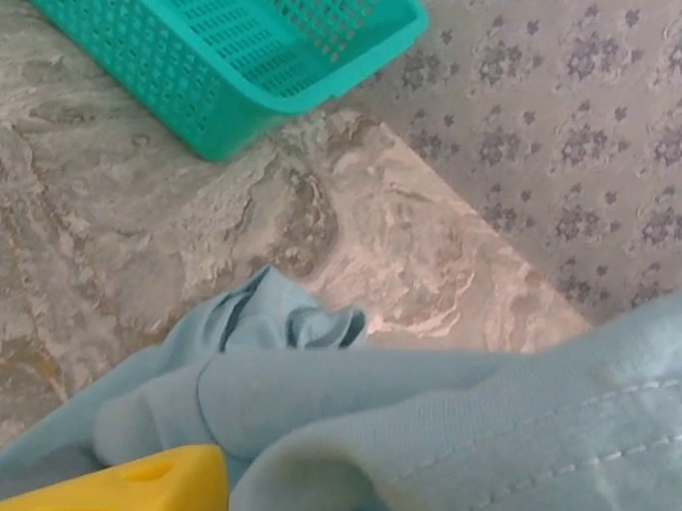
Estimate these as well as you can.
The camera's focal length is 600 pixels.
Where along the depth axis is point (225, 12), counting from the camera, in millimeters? About 556 mm.
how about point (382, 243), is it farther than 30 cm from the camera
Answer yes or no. Yes
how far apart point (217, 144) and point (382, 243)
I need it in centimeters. It comes to 15.7 cm.
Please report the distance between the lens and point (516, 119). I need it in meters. It's 0.596 m away.
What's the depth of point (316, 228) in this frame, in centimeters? Estimated at 47.1 cm.
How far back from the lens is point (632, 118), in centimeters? 53.7 cm, roughly.
